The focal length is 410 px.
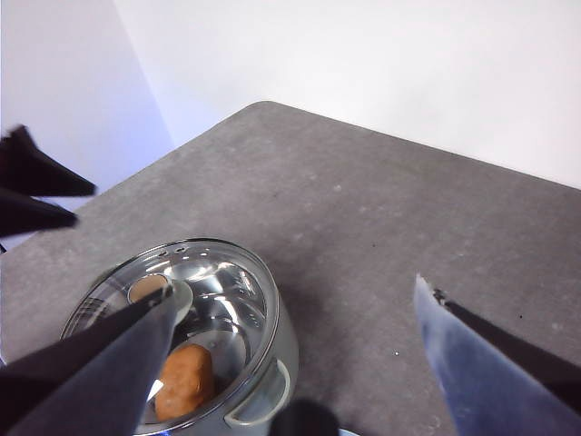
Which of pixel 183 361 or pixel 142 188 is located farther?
pixel 142 188

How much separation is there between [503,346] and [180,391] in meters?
0.393

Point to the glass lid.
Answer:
(195,301)

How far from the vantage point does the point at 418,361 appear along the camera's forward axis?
500 mm

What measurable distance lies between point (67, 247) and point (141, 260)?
0.367 m

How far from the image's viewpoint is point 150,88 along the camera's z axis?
1.576 m

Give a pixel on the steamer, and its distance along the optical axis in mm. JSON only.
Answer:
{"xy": [264, 364], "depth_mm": 393}

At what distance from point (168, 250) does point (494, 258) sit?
1.480ft

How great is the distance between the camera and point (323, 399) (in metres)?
0.487

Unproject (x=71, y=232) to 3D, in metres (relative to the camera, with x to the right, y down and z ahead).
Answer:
(-0.446, 0.030, 0.812)

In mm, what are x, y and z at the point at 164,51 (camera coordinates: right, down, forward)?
(-432, -538, 1336)

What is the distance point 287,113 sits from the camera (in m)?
1.034

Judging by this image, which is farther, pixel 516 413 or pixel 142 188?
pixel 142 188

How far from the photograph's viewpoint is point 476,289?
1.835ft

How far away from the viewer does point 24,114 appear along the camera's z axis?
1335 mm

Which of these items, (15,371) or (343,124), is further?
(343,124)

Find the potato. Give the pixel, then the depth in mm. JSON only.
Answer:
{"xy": [183, 380], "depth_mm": 422}

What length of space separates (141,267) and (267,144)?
0.503 m

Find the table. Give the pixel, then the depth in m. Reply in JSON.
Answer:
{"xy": [381, 219], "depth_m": 0.692}

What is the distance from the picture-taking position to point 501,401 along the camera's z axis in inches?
3.48

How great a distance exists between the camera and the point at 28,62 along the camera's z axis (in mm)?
1280
